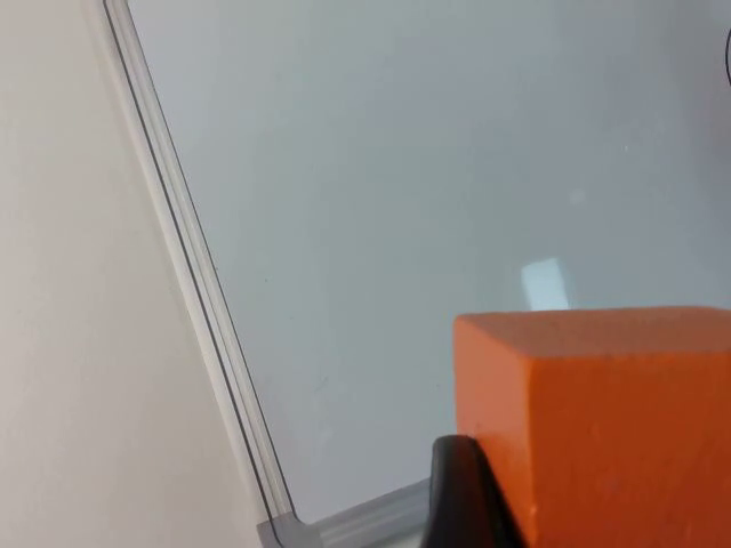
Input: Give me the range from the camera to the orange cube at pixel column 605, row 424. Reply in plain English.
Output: Measured from the camera, the orange cube at pixel column 605, row 424 is 9.1 centimeters away.
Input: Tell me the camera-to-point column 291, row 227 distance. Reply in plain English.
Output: The estimated depth of point column 291, row 227 from the camera is 34.0 centimeters.
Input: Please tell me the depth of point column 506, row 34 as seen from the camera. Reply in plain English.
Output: The distance between the lens and point column 506, row 34 is 37.1 centimeters.
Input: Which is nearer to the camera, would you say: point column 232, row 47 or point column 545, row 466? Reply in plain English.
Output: Of point column 545, row 466 and point column 232, row 47, the one nearer the lens is point column 545, row 466.
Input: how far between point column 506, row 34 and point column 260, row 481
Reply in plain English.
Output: Going straight from point column 506, row 34 to point column 260, row 481 covers 25.7 centimeters.
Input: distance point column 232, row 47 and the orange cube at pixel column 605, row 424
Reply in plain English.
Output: Straight-line distance, point column 232, row 47 to the orange cube at pixel column 605, row 424: 31.8 centimeters.
